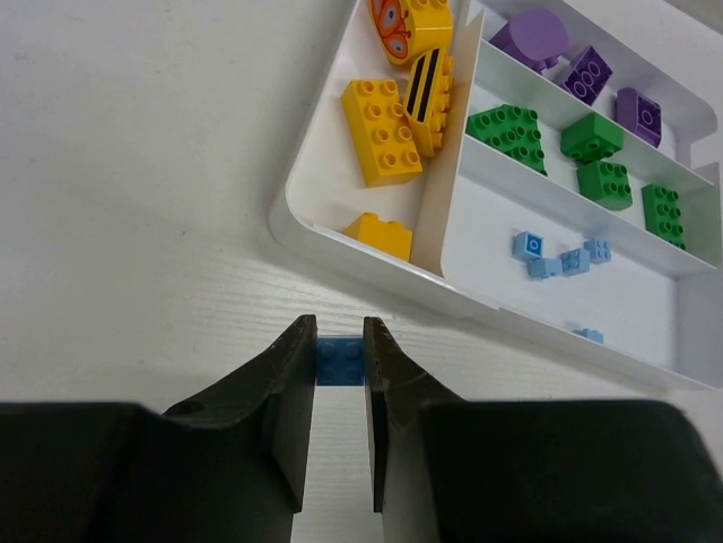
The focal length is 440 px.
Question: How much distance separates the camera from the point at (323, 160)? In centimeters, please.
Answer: 27.1

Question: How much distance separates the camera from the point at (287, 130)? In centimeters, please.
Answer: 26.8

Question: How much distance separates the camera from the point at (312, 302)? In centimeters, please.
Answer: 25.2

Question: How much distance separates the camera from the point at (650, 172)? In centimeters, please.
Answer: 38.4

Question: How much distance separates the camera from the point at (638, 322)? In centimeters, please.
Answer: 35.4

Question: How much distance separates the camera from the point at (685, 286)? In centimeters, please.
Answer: 37.8

